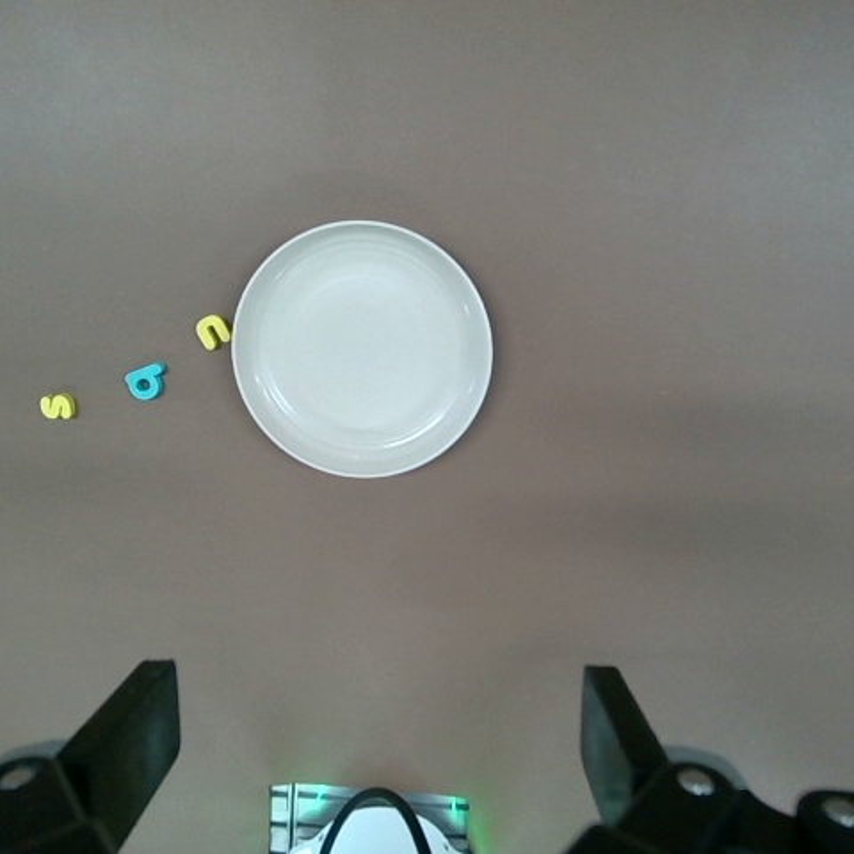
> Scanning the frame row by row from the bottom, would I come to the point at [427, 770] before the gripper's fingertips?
yes
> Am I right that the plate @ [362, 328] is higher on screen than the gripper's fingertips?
yes
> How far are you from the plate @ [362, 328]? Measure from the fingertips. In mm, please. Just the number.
404
